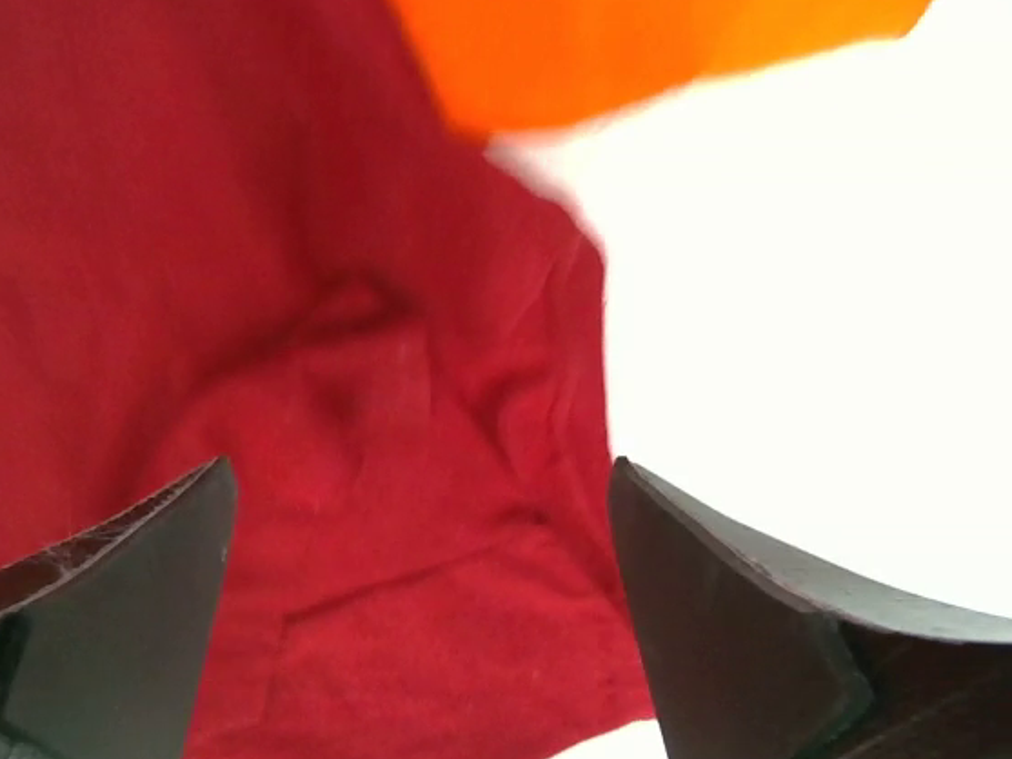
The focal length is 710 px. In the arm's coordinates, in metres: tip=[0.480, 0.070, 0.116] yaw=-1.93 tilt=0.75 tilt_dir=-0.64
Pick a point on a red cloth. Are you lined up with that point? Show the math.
Red cloth: pixel (173, 224)
Where the gripper would land if lowered vertically: (351, 405)
Error right in the picture ≈ -0.053 m
Error up in the picture ≈ 0.058 m
Picture right, in the arm's axes = (cos(yaw), sin(yaw)) = (cos(-1.93), sin(-1.93)) = (-0.352, -0.936)
Picture up, in the arm's axes = (-sin(yaw), cos(yaw)) = (0.936, -0.352)
Move = error right × picture right + error up × picture up = -0.053 × (-0.352, -0.936) + 0.058 × (0.936, -0.352) = (0.073, 0.029) m
New position = tip + move = (0.480, 0.070) + (0.073, 0.029) = (0.553, 0.099) m
Length of the move = √(0.073² + 0.029²) = 0.079 m
Lined up (within 0.02 m)? 0.079 ≥ 0.02, so no
